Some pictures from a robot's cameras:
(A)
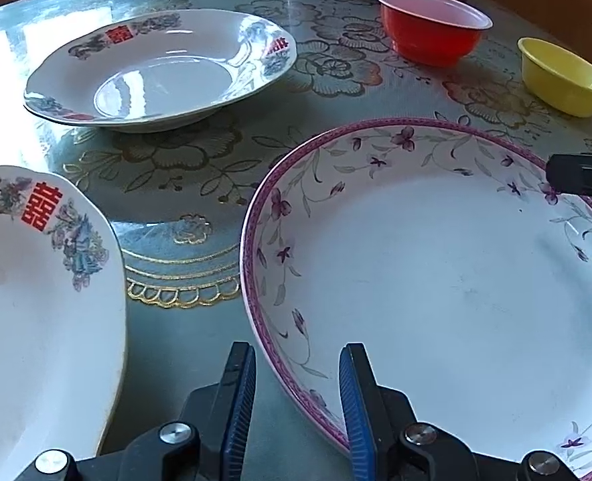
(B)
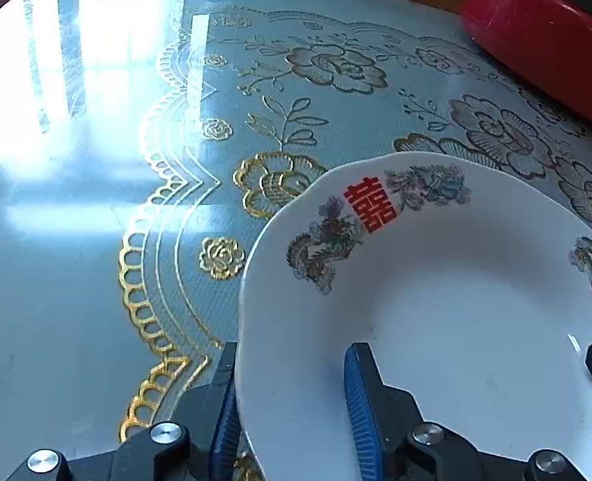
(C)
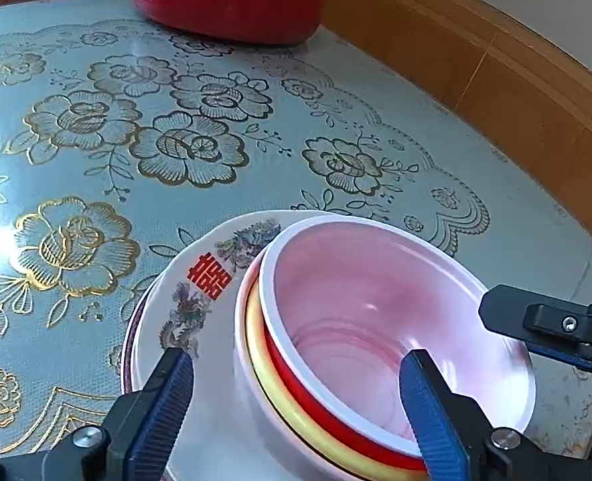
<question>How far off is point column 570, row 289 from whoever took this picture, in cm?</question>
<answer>39.7 cm.</answer>
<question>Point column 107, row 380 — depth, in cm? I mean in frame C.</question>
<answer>19.5 cm.</answer>
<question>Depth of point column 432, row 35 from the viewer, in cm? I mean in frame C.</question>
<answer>129.9 cm.</answer>
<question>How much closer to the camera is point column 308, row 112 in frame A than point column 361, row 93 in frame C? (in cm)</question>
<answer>29.5 cm.</answer>
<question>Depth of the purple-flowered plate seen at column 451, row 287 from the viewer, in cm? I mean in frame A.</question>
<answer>18.4 cm.</answer>
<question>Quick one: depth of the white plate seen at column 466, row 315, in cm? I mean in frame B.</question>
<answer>15.8 cm.</answer>
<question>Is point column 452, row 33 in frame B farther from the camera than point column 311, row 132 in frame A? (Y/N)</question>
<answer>Y.</answer>
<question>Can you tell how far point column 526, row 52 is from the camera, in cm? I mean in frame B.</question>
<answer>39.1 cm.</answer>
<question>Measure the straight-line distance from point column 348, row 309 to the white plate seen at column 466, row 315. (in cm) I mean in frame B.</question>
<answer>5.5 cm.</answer>
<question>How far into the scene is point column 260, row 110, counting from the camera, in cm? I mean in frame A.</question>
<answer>28.4 cm.</answer>
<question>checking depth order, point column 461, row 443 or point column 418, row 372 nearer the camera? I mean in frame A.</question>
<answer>Point column 461, row 443.</answer>
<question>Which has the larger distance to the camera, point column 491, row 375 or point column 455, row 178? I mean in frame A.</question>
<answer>Point column 455, row 178.</answer>
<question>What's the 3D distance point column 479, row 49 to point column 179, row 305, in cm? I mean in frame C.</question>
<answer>138.6 cm.</answer>
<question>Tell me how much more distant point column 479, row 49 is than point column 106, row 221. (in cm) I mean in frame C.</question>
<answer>91.7 cm.</answer>
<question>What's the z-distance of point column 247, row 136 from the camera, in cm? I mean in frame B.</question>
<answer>23.3 cm.</answer>
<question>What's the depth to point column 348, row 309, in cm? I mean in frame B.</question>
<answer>14.1 cm.</answer>
